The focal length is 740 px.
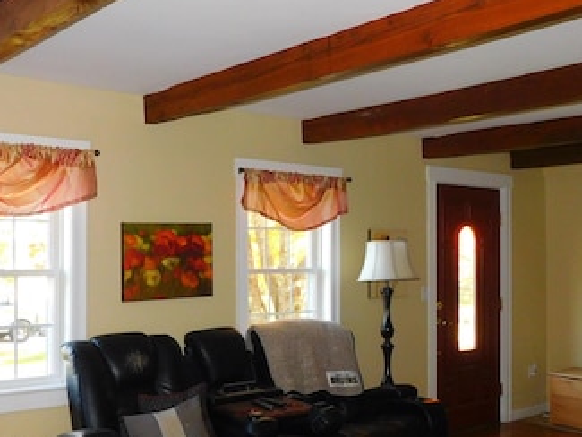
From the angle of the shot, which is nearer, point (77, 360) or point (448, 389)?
point (77, 360)

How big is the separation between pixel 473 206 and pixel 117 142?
3.40m

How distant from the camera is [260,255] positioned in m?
5.14

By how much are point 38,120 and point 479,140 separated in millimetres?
3217

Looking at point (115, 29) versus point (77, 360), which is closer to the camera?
point (115, 29)

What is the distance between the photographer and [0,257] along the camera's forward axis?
4082mm

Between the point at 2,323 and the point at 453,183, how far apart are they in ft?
12.7

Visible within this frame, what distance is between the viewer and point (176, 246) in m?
4.60

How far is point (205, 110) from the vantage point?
4.12 m

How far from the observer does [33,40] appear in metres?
2.78

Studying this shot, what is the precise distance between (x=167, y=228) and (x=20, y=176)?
3.14 ft

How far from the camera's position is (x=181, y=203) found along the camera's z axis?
4680 mm

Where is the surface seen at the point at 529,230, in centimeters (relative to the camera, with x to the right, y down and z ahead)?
(223, 11, 693)

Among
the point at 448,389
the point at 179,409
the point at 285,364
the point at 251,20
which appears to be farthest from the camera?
the point at 448,389

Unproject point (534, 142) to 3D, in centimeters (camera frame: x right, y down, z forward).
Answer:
(173, -54, 530)

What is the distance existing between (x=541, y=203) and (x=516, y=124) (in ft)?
6.27

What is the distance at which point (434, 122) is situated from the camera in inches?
176

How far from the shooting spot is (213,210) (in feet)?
15.9

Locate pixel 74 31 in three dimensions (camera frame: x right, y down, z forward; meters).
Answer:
(-0.94, -0.81, 3.25)

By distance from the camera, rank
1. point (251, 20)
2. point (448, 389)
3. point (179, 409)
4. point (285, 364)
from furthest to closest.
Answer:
point (448, 389), point (285, 364), point (179, 409), point (251, 20)

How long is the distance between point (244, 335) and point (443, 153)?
2.29m

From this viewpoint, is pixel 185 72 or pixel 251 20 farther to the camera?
pixel 185 72

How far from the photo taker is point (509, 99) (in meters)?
4.10
